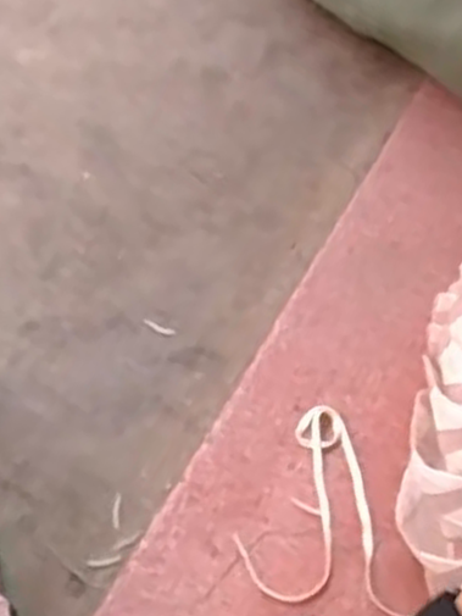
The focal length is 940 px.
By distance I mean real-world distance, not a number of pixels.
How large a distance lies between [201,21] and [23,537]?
0.77m

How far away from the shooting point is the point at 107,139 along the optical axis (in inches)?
49.13

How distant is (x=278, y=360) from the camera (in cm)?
102.2

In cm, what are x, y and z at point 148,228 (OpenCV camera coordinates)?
(-9.6, -9.3, 115.8)

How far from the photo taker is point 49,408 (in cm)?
103.5

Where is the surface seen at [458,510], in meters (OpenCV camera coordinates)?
(0.198, 0.177, 0.800)

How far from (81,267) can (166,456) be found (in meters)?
0.28

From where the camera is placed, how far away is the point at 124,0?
53.34 inches

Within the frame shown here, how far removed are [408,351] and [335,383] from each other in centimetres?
9.2

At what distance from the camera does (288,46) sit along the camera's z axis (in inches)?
51.77

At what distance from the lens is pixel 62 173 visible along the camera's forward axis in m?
1.22

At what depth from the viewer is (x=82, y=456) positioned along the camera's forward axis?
3.283 feet

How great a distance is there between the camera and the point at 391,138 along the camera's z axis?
120.3 centimetres

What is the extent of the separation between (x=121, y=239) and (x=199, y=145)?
0.596 ft

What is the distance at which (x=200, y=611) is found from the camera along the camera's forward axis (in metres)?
0.89

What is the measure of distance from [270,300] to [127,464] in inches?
10.06

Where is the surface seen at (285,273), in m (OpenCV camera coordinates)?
(0.066, -0.039, 1.113)

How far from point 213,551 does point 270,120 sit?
58.7 centimetres
